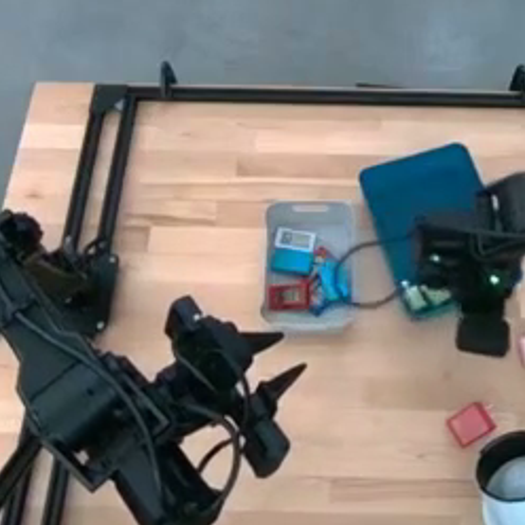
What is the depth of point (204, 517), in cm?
53.0
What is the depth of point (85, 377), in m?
0.497
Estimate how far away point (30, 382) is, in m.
0.506
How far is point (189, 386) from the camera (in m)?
0.584
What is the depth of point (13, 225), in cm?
64.7
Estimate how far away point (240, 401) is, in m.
0.613
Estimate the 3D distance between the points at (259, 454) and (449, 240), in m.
0.291
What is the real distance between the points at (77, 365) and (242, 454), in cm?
18.0
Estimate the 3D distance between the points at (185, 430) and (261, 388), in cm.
7.6
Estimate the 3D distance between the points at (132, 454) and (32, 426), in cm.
7.6
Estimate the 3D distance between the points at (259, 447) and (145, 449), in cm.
10.0
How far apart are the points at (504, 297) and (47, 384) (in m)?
0.509
